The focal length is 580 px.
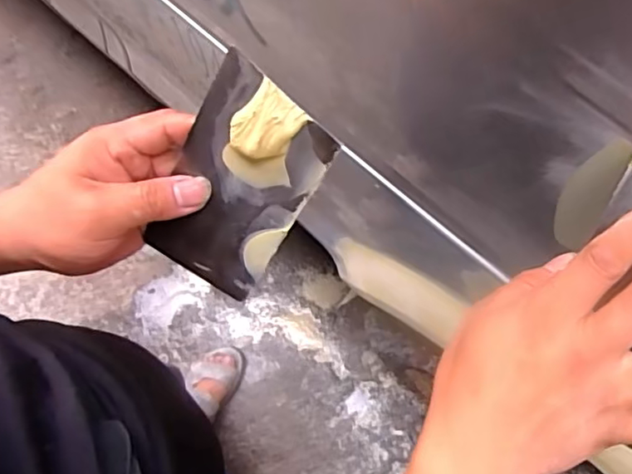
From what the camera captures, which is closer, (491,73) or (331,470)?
(491,73)

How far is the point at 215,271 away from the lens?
0.368 metres

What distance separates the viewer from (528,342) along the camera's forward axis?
0.250 metres

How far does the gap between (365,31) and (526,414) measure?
336 mm

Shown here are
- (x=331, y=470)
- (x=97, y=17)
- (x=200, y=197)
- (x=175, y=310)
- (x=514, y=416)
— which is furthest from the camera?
(x=175, y=310)

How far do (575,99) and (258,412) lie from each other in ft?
3.746

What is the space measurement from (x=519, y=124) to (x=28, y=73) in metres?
1.668

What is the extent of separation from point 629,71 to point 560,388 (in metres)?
0.145

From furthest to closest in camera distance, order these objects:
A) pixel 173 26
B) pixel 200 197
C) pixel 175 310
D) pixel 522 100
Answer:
pixel 175 310 → pixel 173 26 → pixel 200 197 → pixel 522 100

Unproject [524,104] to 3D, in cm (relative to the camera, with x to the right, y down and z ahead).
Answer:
(11.2, -7.2, 30.3)

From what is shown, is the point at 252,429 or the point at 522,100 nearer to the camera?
the point at 522,100

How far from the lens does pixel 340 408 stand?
1273 mm

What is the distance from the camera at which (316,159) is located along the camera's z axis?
12.33 inches

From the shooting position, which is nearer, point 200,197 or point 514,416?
point 514,416

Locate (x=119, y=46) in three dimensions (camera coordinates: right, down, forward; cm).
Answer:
(-29.1, -28.5, 91.9)

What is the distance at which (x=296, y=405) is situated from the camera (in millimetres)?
1289

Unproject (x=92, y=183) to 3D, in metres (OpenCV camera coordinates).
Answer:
(-0.116, -0.028, 0.321)

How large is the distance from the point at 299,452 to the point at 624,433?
108.8cm

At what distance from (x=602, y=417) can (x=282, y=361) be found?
1116 millimetres

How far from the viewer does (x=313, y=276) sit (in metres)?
1.396

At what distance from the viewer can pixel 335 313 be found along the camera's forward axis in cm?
135.8

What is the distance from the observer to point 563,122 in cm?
29.0

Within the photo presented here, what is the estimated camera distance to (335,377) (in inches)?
50.92
